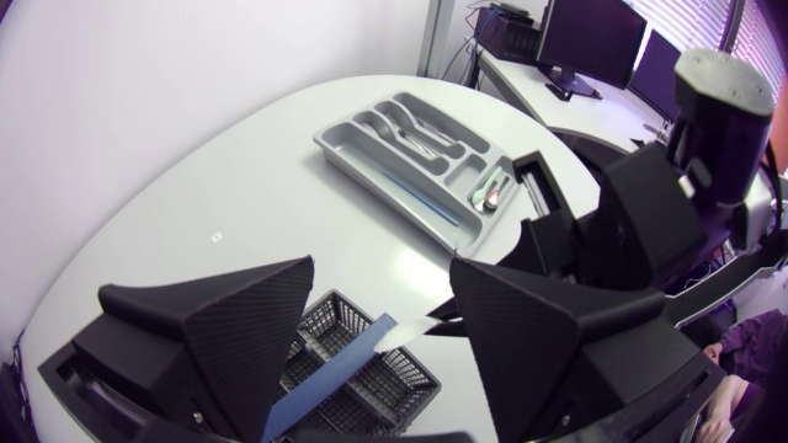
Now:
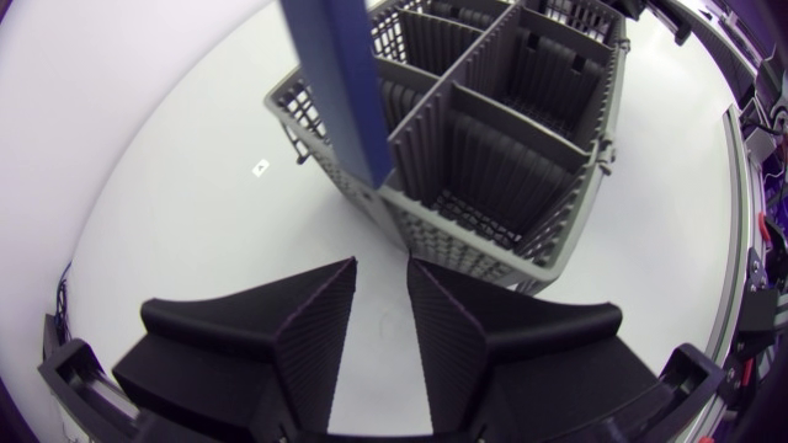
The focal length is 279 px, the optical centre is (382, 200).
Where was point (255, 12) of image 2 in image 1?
[173, 162]
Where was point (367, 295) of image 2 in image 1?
out of view
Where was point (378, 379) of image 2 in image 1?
out of view
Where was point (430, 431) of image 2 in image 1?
out of view
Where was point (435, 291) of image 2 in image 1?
on the gripper
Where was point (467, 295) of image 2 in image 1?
on the gripper
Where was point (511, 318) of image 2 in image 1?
on the gripper
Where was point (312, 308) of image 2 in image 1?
on the gripper
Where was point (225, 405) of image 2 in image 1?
on the gripper
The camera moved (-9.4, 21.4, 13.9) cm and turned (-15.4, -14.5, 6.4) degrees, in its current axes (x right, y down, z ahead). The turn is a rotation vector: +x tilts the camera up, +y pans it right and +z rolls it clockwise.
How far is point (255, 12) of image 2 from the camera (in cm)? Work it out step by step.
In image 1: (173, 162)
Lens distortion: too large to triangulate
Depth by eye ≈ 46.1 cm
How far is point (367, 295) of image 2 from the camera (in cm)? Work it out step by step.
In image 1: out of view, so can't triangulate
Depth by eye ≈ 19.5 cm
